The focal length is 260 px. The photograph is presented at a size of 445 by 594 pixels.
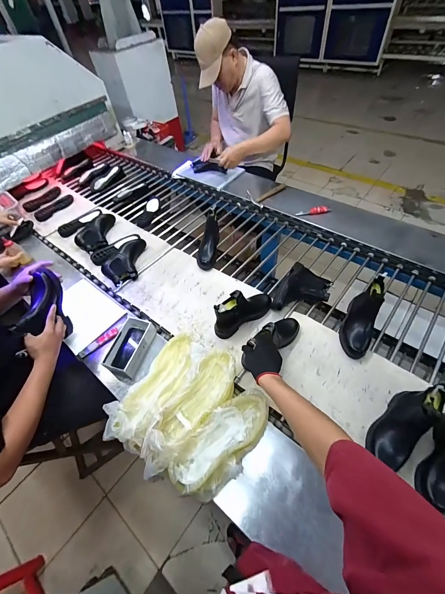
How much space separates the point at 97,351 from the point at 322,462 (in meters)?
0.753

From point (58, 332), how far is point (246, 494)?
27.32 inches

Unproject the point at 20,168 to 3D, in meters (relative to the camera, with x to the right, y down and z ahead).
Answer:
(-1.252, -0.797, 1.592)

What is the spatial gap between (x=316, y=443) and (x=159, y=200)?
1435 mm

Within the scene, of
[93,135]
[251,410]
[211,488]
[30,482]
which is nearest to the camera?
[211,488]

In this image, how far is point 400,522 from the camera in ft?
0.783

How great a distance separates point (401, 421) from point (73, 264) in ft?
4.438

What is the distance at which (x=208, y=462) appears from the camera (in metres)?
0.598

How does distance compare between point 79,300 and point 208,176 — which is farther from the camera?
point 208,176

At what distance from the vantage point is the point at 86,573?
1105 millimetres

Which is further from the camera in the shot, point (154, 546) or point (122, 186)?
point (122, 186)

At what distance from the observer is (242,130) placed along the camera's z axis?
171.5cm

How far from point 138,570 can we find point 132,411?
96.7 centimetres

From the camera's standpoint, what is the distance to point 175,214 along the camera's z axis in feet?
4.695

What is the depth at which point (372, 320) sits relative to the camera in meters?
0.818

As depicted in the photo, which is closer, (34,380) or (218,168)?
(34,380)

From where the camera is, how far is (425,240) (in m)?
1.095

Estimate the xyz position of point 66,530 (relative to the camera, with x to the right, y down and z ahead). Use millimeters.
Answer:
(-721, 1080, 1189)

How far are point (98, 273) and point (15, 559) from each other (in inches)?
52.29

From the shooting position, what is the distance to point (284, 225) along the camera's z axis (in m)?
1.291

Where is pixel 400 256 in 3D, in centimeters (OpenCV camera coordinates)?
(77.1, -17.3, 111.1)

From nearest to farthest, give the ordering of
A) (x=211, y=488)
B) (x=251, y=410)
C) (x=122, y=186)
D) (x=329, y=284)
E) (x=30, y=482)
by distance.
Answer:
(x=211, y=488) < (x=251, y=410) < (x=329, y=284) < (x=30, y=482) < (x=122, y=186)

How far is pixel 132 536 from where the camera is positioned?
3.783 feet
